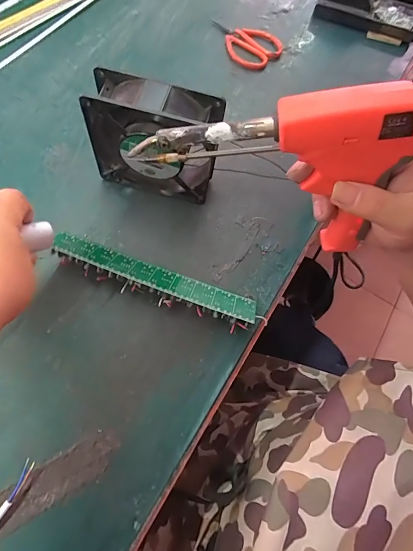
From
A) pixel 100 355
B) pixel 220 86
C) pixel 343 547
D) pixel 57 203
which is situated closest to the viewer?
pixel 343 547

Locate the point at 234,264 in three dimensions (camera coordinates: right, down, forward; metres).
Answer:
(0.029, -0.012, 0.375)

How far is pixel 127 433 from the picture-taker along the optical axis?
11.97 inches

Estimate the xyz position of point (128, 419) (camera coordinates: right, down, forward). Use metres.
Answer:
(-0.067, 0.121, 0.308)

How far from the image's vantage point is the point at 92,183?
0.391m

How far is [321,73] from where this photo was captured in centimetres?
54.6

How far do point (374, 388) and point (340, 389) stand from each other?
0.095 ft

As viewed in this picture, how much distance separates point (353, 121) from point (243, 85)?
31.4 centimetres

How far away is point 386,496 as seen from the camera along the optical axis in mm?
239

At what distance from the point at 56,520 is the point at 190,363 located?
154mm

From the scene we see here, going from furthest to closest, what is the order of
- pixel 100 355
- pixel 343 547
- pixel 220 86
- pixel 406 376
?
pixel 220 86, pixel 100 355, pixel 406 376, pixel 343 547

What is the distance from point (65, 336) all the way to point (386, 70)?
602 mm

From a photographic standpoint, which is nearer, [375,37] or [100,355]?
[100,355]

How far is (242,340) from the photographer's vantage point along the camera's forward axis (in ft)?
1.122

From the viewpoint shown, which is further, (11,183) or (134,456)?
(11,183)

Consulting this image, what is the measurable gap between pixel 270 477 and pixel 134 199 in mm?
303

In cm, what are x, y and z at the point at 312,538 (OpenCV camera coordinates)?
(7.0, 17.5, 25.0)

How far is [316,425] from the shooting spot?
12.11 inches

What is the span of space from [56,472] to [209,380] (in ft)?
0.464

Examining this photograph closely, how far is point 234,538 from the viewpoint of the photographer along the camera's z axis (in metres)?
0.312

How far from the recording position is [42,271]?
332 mm

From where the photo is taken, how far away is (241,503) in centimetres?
32.5
